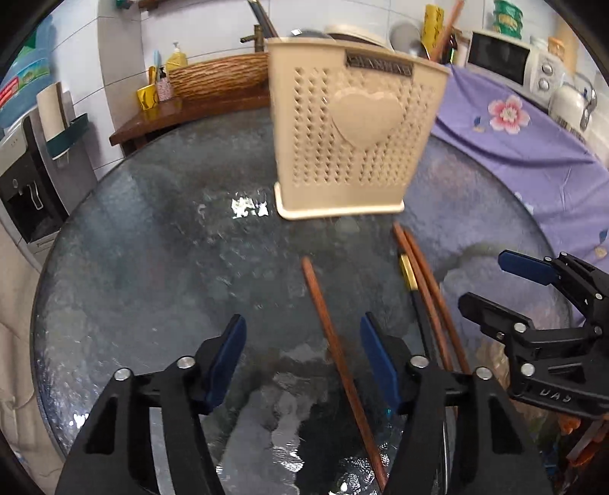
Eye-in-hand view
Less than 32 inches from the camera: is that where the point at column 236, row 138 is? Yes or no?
Yes

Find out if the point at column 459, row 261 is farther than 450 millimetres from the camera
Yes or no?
No

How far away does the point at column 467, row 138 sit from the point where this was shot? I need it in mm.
528 millimetres

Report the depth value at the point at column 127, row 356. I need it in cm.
12.6 centimetres

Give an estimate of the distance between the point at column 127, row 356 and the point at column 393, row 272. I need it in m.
0.223 metres

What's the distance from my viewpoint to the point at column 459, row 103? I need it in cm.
58.0 centimetres

